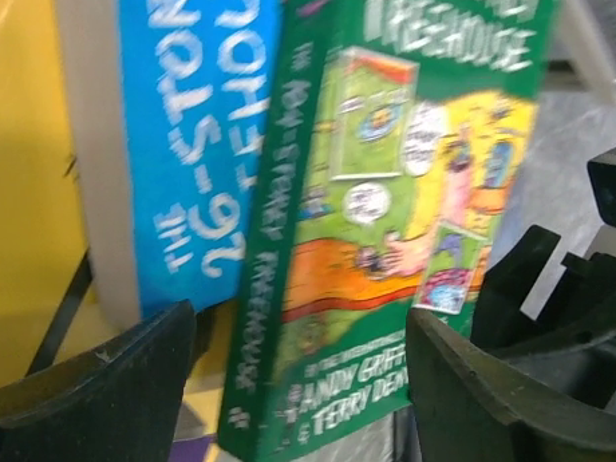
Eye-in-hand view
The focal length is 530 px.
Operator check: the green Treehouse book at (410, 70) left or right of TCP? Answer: right
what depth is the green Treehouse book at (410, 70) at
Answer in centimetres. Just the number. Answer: 17.6
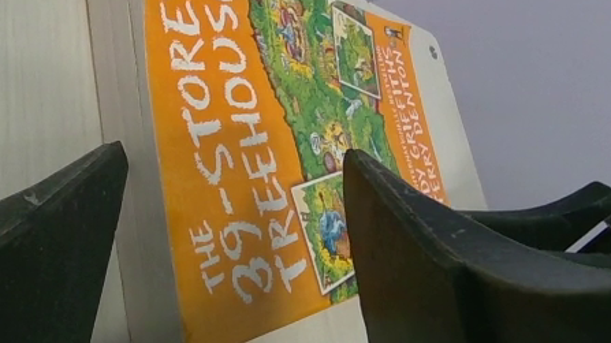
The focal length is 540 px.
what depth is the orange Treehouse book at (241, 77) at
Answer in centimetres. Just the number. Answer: 18.4
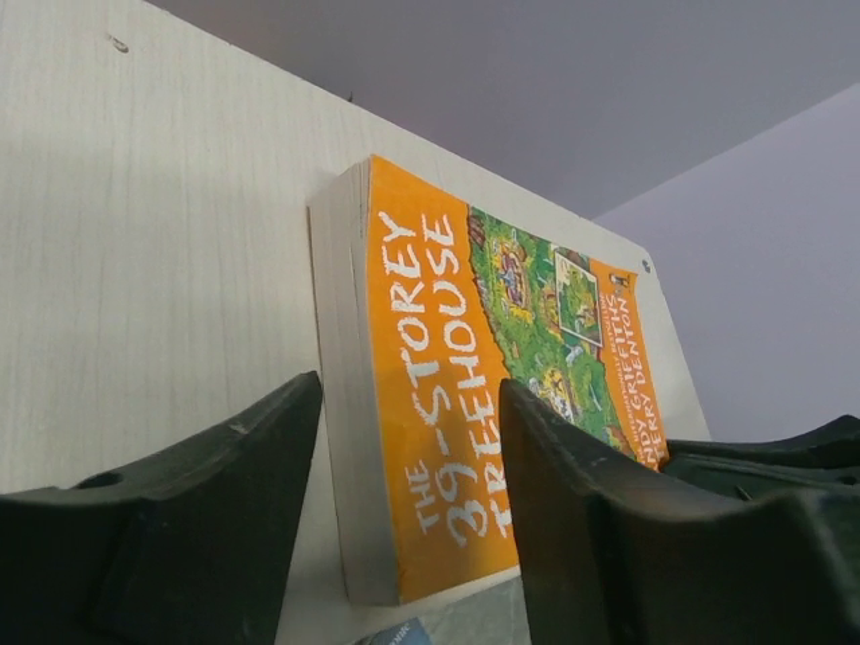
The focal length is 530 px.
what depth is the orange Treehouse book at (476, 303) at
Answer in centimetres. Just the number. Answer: 19.1
